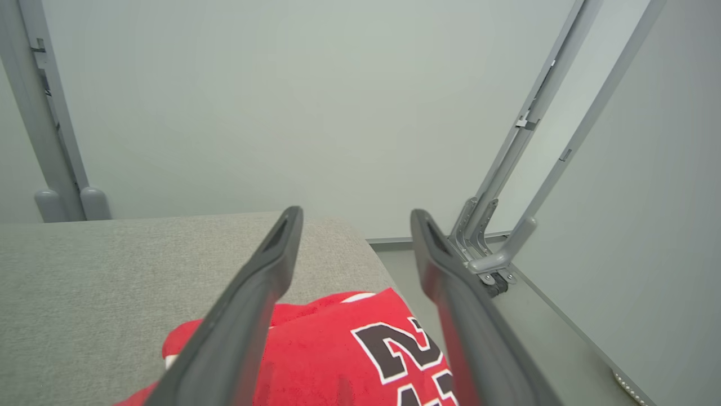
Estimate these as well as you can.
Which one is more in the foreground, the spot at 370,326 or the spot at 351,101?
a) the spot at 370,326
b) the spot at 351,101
a
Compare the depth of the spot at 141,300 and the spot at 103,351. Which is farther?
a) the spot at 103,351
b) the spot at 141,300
b
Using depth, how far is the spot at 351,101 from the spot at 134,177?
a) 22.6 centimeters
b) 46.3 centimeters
b
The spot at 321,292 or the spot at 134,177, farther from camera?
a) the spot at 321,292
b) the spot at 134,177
b
